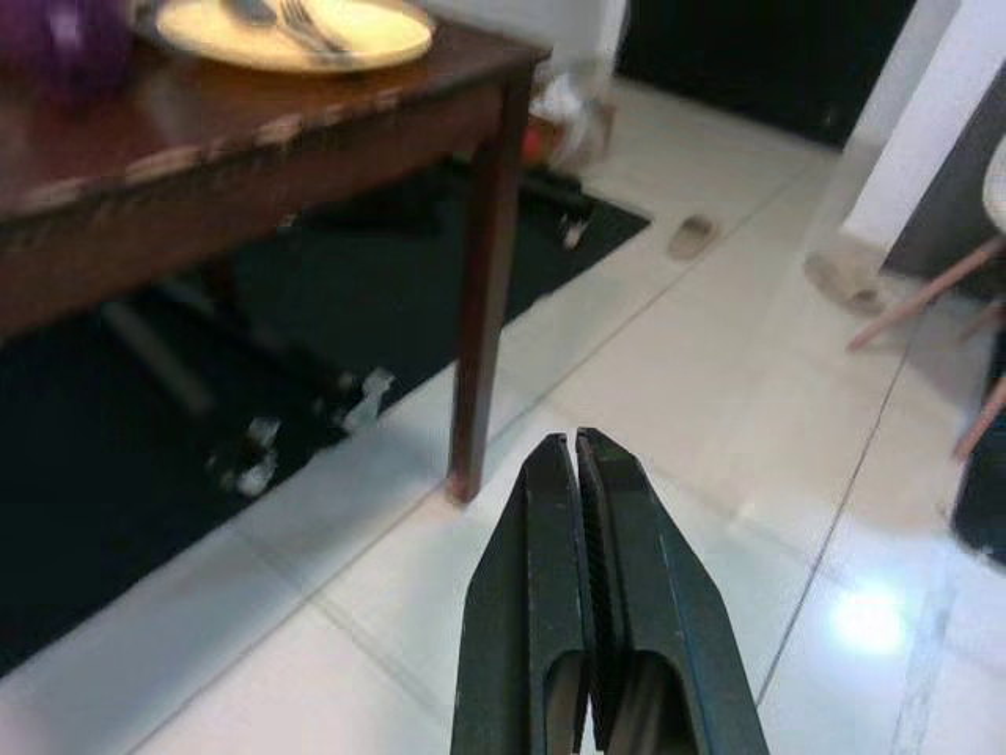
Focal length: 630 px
**Question:** how far away is the purple cup from the camera in this shot
Answer in meters.
**Answer:** 0.357 m

**Question:** Can the hand, opened 0.02 m, get around the table leg seen at column 497, row 158?
**Answer:** No

